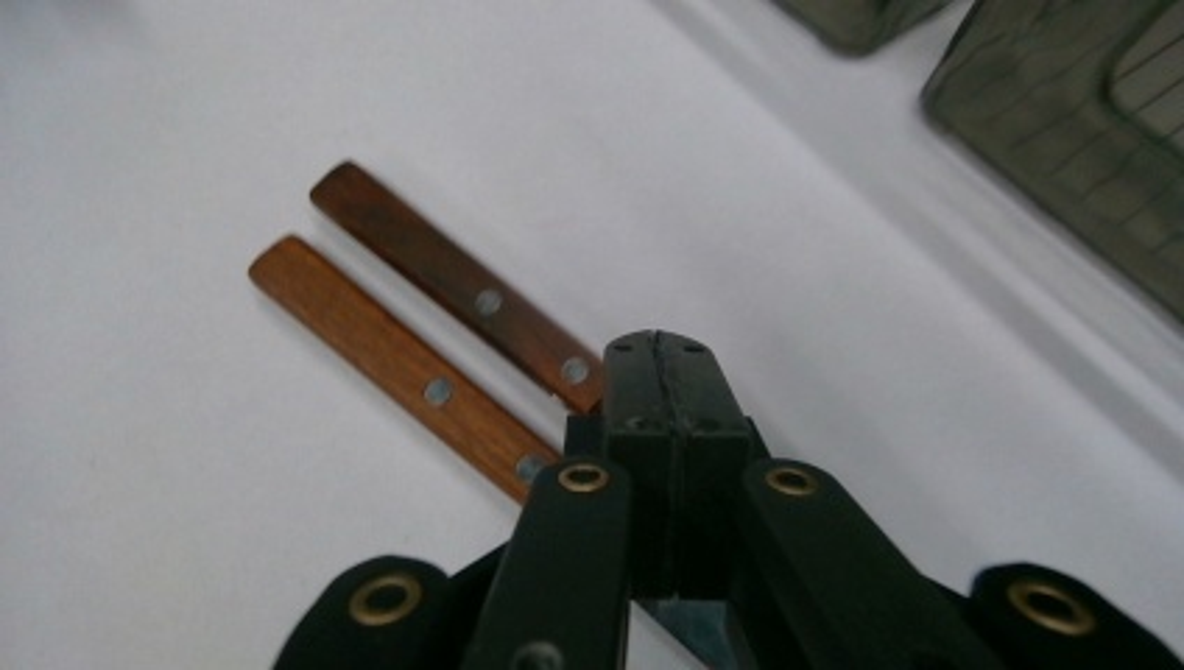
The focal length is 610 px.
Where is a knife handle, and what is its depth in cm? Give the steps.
Location: (297, 277)
Endpoints: (382, 387), (420, 342)
Span in the image = √((420 - 382)² + (387 - 342)²) = 59 px
Actual span ≈ 1.3 cm
Distance from the camera = focal length · actual span / span in the image = 610 · 1.3 / 59 = 13.4 cm
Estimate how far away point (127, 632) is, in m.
0.122
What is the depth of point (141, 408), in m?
0.143
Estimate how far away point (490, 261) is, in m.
0.156
